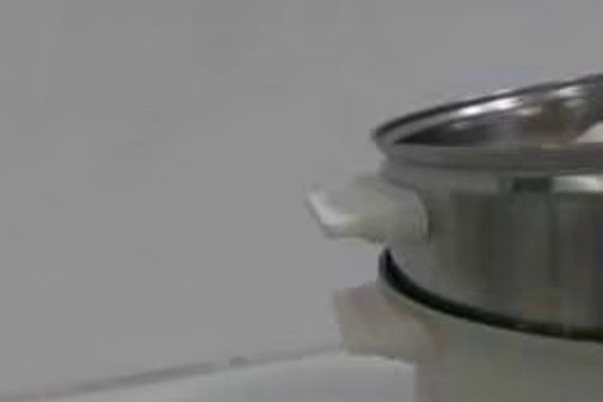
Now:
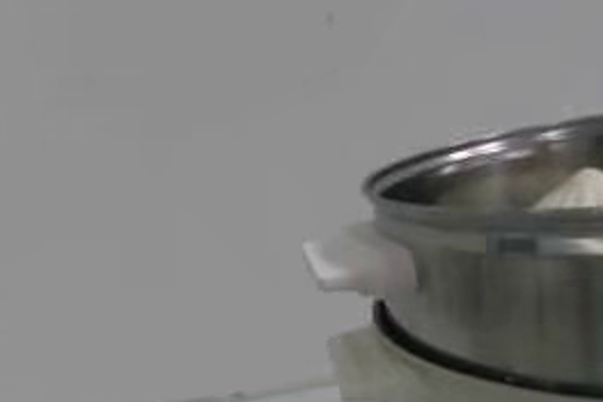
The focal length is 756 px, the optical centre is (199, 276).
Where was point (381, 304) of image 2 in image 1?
[388, 255]
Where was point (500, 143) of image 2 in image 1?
[513, 99]
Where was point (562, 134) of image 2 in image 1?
[577, 90]
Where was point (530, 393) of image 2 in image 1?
[542, 340]
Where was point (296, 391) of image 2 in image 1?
[297, 358]
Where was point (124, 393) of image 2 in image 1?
[123, 358]
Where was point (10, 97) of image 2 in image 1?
[9, 52]
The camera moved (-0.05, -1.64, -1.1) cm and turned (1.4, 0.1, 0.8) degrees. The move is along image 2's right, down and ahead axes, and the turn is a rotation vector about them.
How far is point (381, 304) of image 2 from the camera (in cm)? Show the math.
Match in image 1: (388, 255)
Lens distortion: small
Corrected for the turn = (388, 255) rotated by (-1.4, -0.1, -0.8) degrees = (386, 271)
Parallax in y = 271 - 304 = -33 px
Pixels from centre = 271 - 276 = -5 px
Depth = (focal length * move down - pixels from centre * move ahead) / parallax = (756 * (-1.64) - (-5) * (-1.1)) / (-33) = (-1239.84 - 5.5) / (-33) = -1245.34 / (-33) = 37.7 cm
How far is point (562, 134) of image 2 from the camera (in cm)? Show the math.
Match in image 1: (577, 90)
Lens distortion: small
Corrected for the turn = (577, 90) rotated by (-1.4, -0.1, -0.8) degrees = (571, 104)
Parallax in y = 104 - 134 = -30 px
Pixels from centre = 104 - 276 = -172 px
Depth = (focal length * move down - pixels from centre * move ahead) / parallax = (756 * (-1.64) - (-172) * (-1.1)) / (-30) = (-1239.84 - 189.2) / (-30) = -1429.04 / (-30) = 47.6 cm
